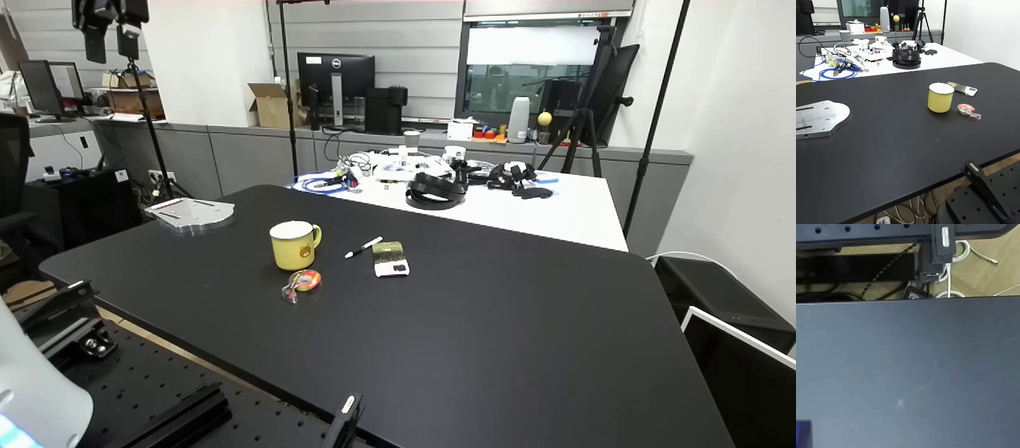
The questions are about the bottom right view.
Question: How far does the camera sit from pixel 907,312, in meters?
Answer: Close to 0.585 meters.

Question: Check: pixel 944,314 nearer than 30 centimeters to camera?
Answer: no

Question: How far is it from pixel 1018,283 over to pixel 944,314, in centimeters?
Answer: Close to 71.4 centimeters.

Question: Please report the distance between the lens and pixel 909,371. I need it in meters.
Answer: Somewhere near 0.585 meters.

